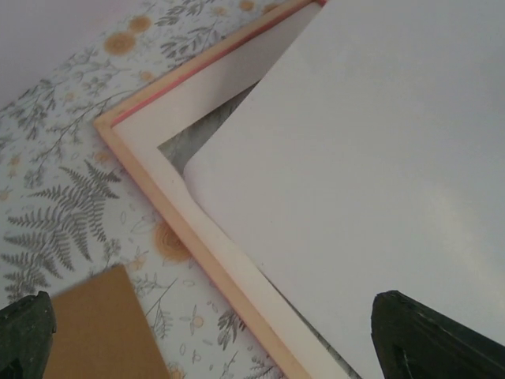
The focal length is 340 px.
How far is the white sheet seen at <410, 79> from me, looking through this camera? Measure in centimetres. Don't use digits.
Twenty-four centimetres.
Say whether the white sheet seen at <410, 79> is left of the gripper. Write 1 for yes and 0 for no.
0
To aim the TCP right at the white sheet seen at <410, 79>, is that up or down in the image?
Up.
